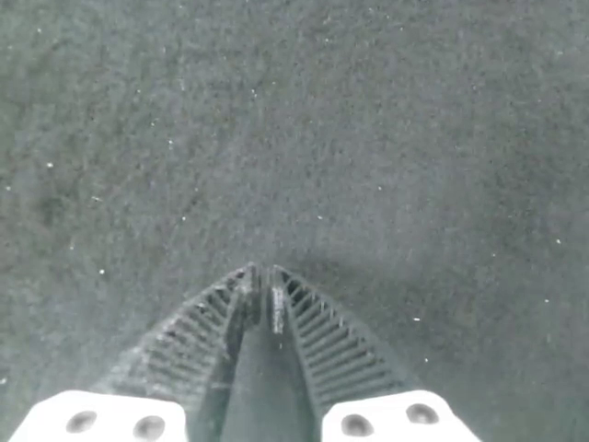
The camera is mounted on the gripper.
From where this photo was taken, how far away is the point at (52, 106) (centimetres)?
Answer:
Around 14cm.
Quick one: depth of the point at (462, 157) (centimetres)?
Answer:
I'd estimate 15cm.
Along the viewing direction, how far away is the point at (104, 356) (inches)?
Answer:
It's about 5in away.
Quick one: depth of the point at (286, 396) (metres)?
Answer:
I'd estimate 0.14m.
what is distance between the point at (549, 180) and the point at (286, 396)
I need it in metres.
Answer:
I'd say 0.12m.
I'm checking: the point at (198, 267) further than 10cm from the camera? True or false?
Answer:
True
